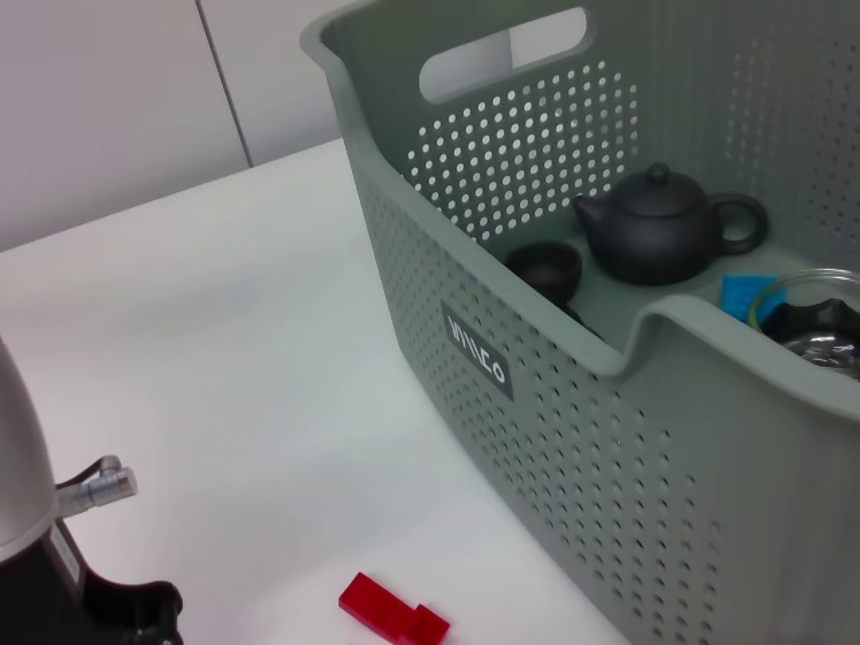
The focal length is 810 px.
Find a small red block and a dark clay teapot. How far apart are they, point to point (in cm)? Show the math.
Small red block: pixel (393, 612), depth ≈ 35.3 cm
Dark clay teapot: pixel (659, 222), depth ≈ 48.4 cm
Offset across the image ≈ 23.9 cm
Depth offset = 48.4 − 35.3 = 13.1 cm
Straight-line distance = √(offset across the image² + depth offset²) = √(23.9² + 13.1²) = 27.3 cm
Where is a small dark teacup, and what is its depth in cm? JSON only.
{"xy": [544, 269], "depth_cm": 51.0}
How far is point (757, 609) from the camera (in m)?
0.229
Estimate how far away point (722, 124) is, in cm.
51.4
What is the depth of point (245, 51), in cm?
70.6
